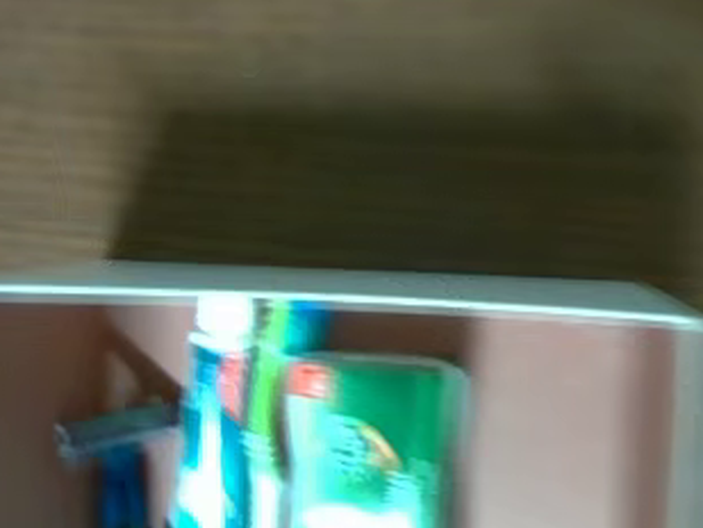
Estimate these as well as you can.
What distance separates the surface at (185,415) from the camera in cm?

Roughly 26.0 cm from the viewpoint.

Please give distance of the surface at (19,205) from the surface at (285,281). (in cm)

I get 10.8 cm.

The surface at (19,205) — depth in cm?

It's 28.8 cm away.

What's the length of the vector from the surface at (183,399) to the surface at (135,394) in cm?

It's about 1.8 cm.

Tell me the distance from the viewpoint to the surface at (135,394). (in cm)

About 28.0 cm.

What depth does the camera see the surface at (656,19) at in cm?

Roughly 23.5 cm from the viewpoint.

